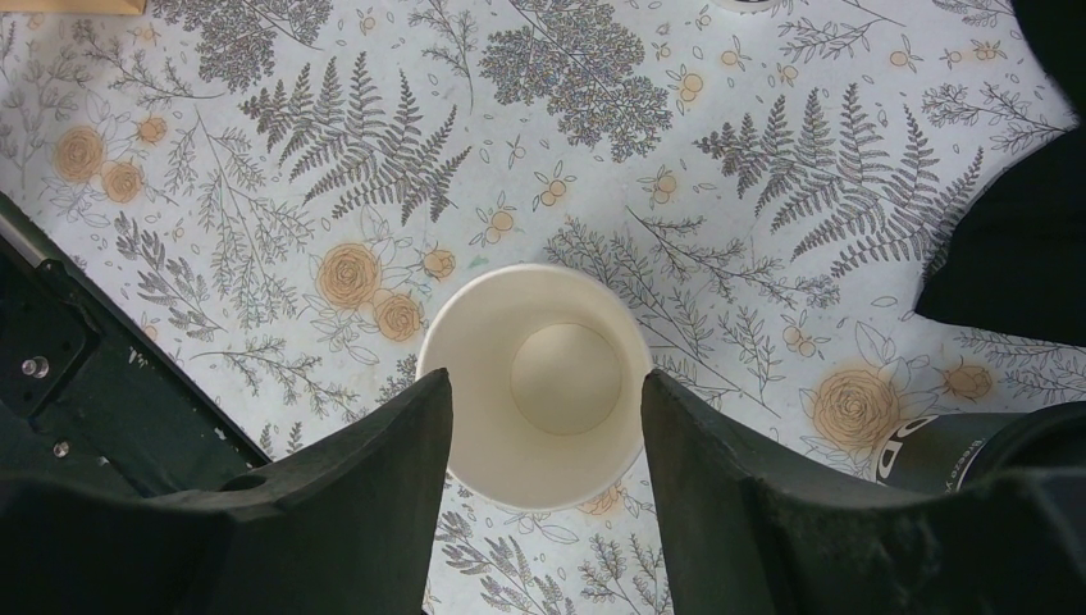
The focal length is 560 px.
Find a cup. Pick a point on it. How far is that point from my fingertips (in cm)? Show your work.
Where the fingertips would meet: pixel (545, 382), depth ~ 14.9 cm
Cup: pixel (533, 340), depth ~ 29.6 cm
Forward = object depth - fingertip depth = 29.6 - 14.9 = 14.7 cm
Right of the fingertips ~ -0.7 cm
Down from the fingertips ~ -0.4 cm
Distance = sqrt(forward**2 + right**2 + down**2) = sqrt(14.7**2 + (-0.7)**2 + (-0.4)**2) = 14.7 cm
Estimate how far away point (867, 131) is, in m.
0.294
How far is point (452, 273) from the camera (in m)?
0.323
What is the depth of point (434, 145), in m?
0.331
